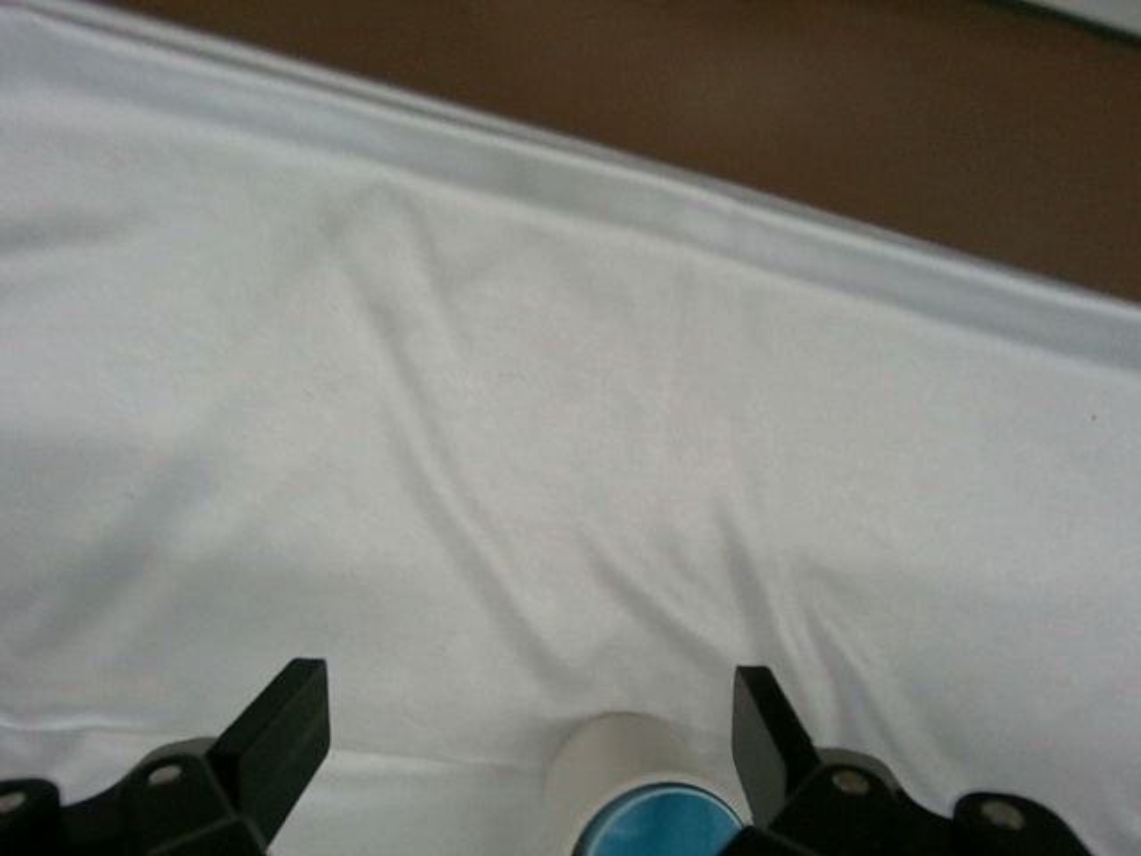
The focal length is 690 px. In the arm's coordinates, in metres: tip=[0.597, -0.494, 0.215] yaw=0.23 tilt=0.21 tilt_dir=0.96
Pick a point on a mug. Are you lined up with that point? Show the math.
Mug: pixel (615, 758)
Going straight down, the gripper lands at: (497, 570)
Error right in the image ≈ 0.054 m
Error up in the image ≈ -0.086 m
Image right, in the arm's axes = (cos(yaw), sin(yaw)) = (cos(0.23), sin(0.23)) = (0.974, 0.228)
Image up, in the arm's axes = (-sin(yaw), cos(yaw)) = (-0.228, 0.974)
Move = error right · image right + error up · image up = 0.054 · (0.974, 0.228) + (-0.086) · (-0.228, 0.974) = (0.072, -0.071) m
Goal = tip + move = (0.597, -0.494) + (0.072, -0.071) = (0.669, -0.565) m
Length of the move = √(0.072² + (-0.071)²) = 0.101 m
Lined up (within 0.02 m)? 0.101 ≥ 0.02, so no
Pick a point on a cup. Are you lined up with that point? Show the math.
Cup: pixel (664, 830)
Going straight down, the gripper lands at: (497, 570)
Error right in the image ≈ 0.067 m
Error up in the image ≈ -0.102 m
Image right, in the arm's axes = (cos(yaw), sin(yaw)) = (cos(0.23), sin(0.23)) = (0.974, 0.228)
Image up, in the arm's axes = (-sin(yaw), cos(yaw)) = (-0.228, 0.974)
Move = error right · image right + error up · image up = 0.067 · (0.974, 0.228) + (-0.102) · (-0.228, 0.974) = (0.089, -0.084) m
Goal = tip + move = (0.597, -0.494) + (0.089, -0.084) = (0.686, -0.578) m
Length of the move = √(0.089² + (-0.084)²) = 0.122 m
Lined up (within 0.02 m)? 0.122 ≥ 0.02, so no
